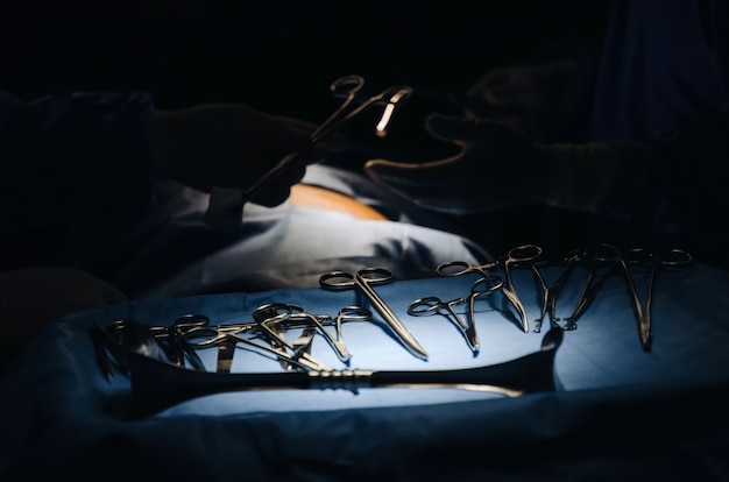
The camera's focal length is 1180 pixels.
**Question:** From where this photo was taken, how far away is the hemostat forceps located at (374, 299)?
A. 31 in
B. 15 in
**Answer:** A. 31 in

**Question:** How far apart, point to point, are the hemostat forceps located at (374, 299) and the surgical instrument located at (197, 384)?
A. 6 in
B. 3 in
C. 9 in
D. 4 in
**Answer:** A. 6 in

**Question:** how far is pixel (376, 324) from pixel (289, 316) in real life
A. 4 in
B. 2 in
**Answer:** B. 2 in

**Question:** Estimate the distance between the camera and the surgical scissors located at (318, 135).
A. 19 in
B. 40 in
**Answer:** B. 40 in

